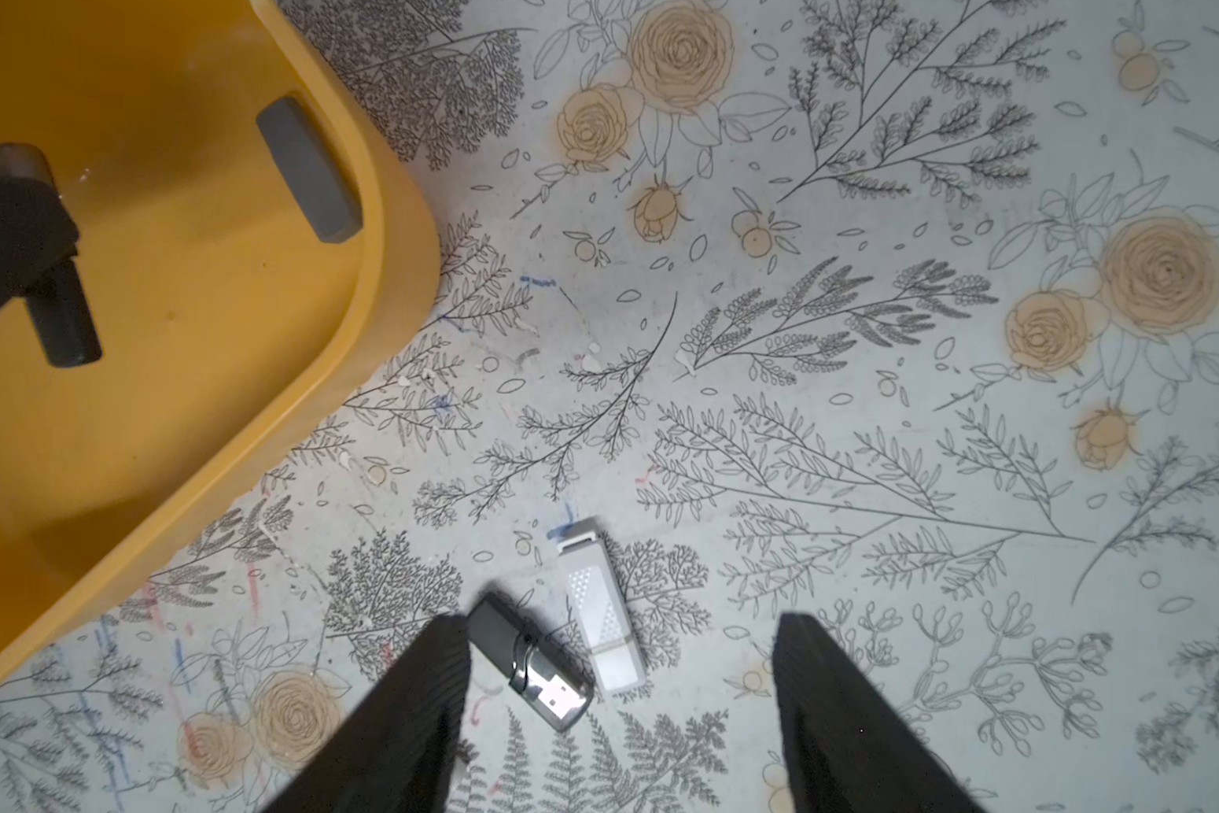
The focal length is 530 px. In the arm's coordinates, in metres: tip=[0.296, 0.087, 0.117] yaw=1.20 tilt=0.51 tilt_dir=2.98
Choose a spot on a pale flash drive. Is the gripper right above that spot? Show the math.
Pale flash drive: pixel (594, 592)
Where the gripper would land: (657, 493)
Gap right in the image ≈ -0.023 m
Gap up in the image ≈ -0.032 m
Image right, in the arm's axes = (cos(yaw), sin(yaw)) = (cos(1.20), sin(1.20)) = (0.362, 0.932)
Image up, in the arm's axes = (-sin(yaw), cos(yaw)) = (-0.932, 0.362)
Move = gap right × image right + gap up × image up = -0.023 × (0.362, 0.932) + (-0.032) × (-0.932, 0.362) = (0.021, -0.033) m
Target = tip + move = (0.296, 0.087) + (0.021, -0.033) = (0.317, 0.054) m
Length of the move = √(0.021² + (-0.033)²) = 0.039 m
Lined up (within 0.02 m)? 0.039 ≥ 0.02, so no
